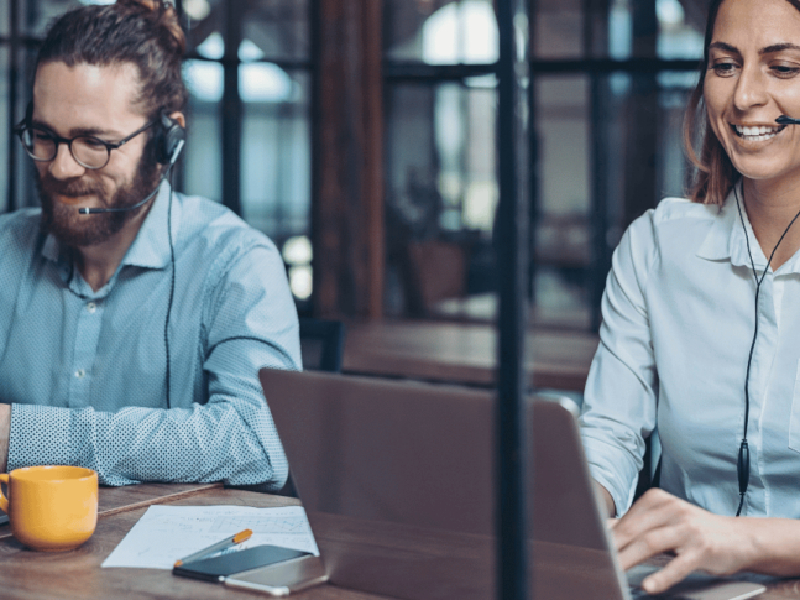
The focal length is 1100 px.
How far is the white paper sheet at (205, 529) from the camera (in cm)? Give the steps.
Edges: (116, 546), (318, 548)
Real size parallel to the image plane ≈ 24.0 cm
Size in pixels = √((318 − 116)² + (548 − 546)²) = 202 px
Depth = focal length × real size / size in pixels = 1100 × 24.0 / 202 = 130.7 cm
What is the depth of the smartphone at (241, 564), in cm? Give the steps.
Edges: (173, 572), (311, 553)
Real size parallel to the image plane ≈ 14.7 cm
Size in pixels = √((311 − 173)² + (572 − 553)²) = 139 px
Depth = focal length × real size / size in pixels = 1100 × 14.7 / 139 = 116.3 cm
